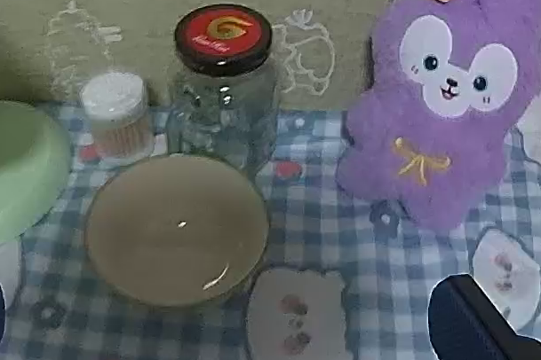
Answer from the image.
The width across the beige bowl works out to 12.5 cm.
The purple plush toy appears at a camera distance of 36.0 cm.
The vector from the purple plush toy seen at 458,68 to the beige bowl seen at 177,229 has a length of 23.7 cm.
